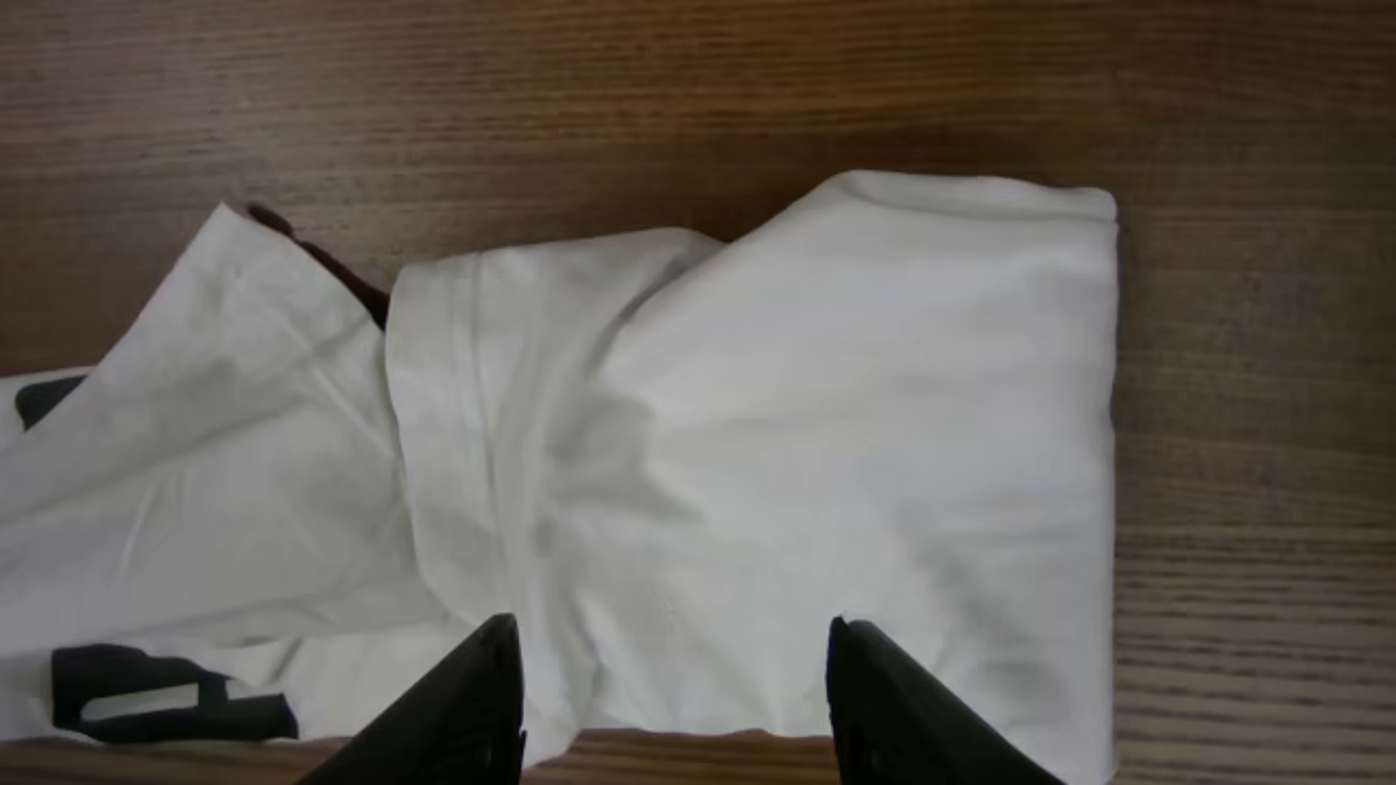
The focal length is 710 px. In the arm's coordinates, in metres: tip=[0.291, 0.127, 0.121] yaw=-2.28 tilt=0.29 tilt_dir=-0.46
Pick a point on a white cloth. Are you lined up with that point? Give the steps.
White cloth: at (753, 437)
Spot straight below the gripper: (720, 464)
Error right in the picture ≈ 0.008 m
Error up in the picture ≈ 0.009 m
Picture right, in the arm's axes = (cos(yaw), sin(yaw)) = (cos(-2.28), sin(-2.28)) = (-0.651, -0.759)
Picture up, in the arm's axes = (-sin(yaw), cos(yaw)) = (0.759, -0.651)
Move = error right × picture right + error up × picture up = 0.008 × (-0.651, -0.759) + 0.009 × (0.759, -0.651) = (0.002, -0.012) m
Goal = tip + move = (0.291, 0.127) + (0.002, -0.012) = (0.293, 0.115) m
Distance to move = √(0.002² + (-0.012)²) = 0.012 m
Lined up (within 0.02 m)? 0.012 < 0.02, so yes
